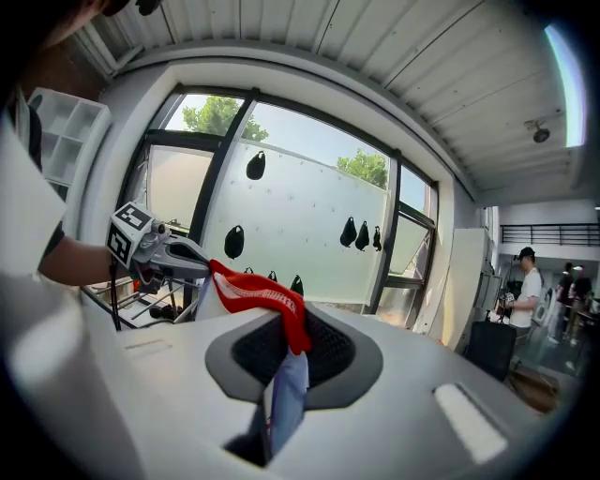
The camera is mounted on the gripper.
Say how much deeper the surface at (406,156) sits than the surface at (269,136). No need to be exact.
Answer: Approx. 0.3 meters.
Judging from the image, how far is the surface at (187,156) from the surface at (338,226)? No need to be exact.
Answer: Approx. 1.6 meters.
From where this photo was taken, how far away is the surface at (367,290)? No need to be exact.
Answer: Approx. 1.4 meters.
